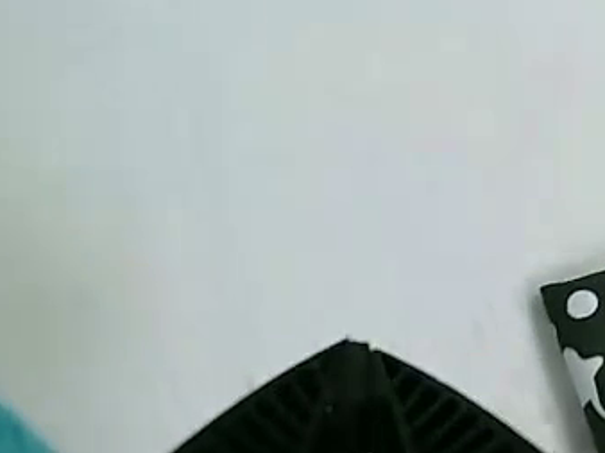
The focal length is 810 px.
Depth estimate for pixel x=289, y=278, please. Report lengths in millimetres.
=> 334 mm
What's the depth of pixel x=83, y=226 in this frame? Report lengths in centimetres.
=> 36.2 cm
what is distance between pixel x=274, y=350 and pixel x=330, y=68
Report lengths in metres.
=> 0.121 m
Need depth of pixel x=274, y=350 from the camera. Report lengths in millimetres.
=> 330 mm
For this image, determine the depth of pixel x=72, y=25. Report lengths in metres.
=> 0.383 m
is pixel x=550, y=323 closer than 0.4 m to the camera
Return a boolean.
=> True
